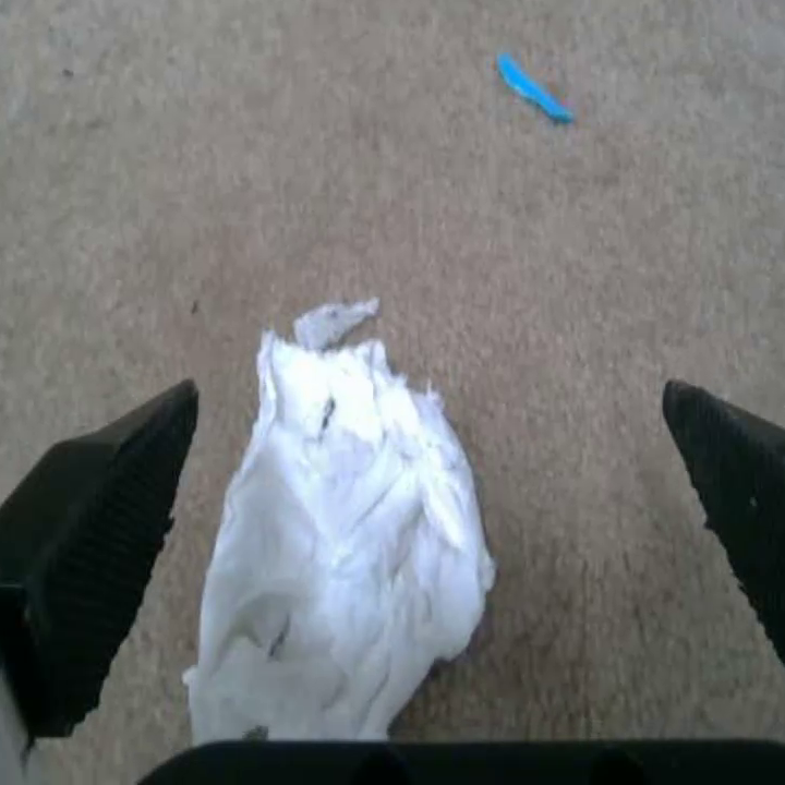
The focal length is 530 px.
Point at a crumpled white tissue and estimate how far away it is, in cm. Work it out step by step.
Pixel: (345, 534)
Edges: (224, 506), (495, 570)
Span in pixels = √((495 - 224)² + (570 - 506)²) = 278 px
Physical span ≈ 7.4 cm
Distance = focal length · physical span / span in pixels = 530 · 7.4 / 278 = 14.1 cm
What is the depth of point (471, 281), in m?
0.20
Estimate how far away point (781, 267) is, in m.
0.21
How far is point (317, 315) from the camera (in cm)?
18.0
